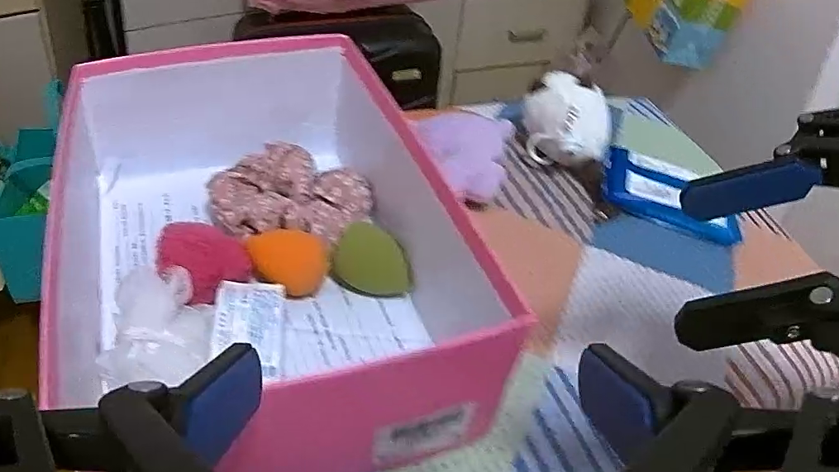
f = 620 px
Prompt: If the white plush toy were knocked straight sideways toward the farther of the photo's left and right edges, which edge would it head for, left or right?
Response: left

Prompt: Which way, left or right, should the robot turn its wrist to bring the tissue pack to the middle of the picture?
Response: left

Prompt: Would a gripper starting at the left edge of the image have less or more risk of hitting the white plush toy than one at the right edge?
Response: less

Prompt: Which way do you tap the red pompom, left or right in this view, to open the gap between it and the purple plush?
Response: left

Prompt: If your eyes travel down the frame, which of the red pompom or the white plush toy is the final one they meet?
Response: the red pompom

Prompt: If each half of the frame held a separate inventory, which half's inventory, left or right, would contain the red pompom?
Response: left

